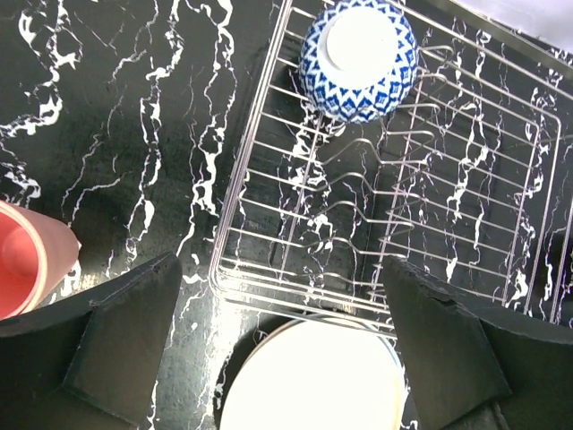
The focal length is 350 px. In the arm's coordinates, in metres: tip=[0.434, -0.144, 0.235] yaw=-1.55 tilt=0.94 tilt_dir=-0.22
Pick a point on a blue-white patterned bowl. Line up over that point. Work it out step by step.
Blue-white patterned bowl: at (359, 54)
Going straight down, the gripper lands at: (218, 244)
Offset right in the image ≈ 0.101 m
Offset up in the image ≈ 0.166 m
Image right, in the arm's axes = (cos(yaw), sin(yaw)) = (cos(-1.55), sin(-1.55)) = (0.021, -1.000)
Image up, in the arm's axes = (-sin(yaw), cos(yaw)) = (1.000, 0.021)
Move = offset right · image right + offset up · image up = 0.101 · (0.021, -1.000) + 0.166 · (1.000, 0.021) = (0.168, -0.098) m
Target = tip + move = (0.434, -0.144) + (0.168, -0.098) = (0.602, -0.242) m
Distance to move = √(0.168² + (-0.098)²) = 0.194 m
Lined up to begin with (within 0.02 m)? 0.194 ≥ 0.02, so no
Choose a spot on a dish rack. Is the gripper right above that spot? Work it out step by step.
Dish rack: at (434, 185)
Going straight down, the gripper lands at: (218, 244)
Offset right in the image ≈ 0.270 m
Offset up in the image ≈ 0.075 m
Image right, in the arm's axes = (cos(yaw), sin(yaw)) = (cos(-1.55), sin(-1.55)) = (0.021, -1.000)
Image up, in the arm's axes = (-sin(yaw), cos(yaw)) = (1.000, 0.021)
Move = offset right · image right + offset up · image up = 0.270 · (0.021, -1.000) + 0.075 · (1.000, 0.021) = (0.081, -0.268) m
Target = tip + move = (0.434, -0.144) + (0.081, -0.268) = (0.515, -0.412) m
Distance to move = √(0.081² + (-0.268)²) = 0.280 m
Lined up (within 0.02 m)? 0.280 ≥ 0.02, so no
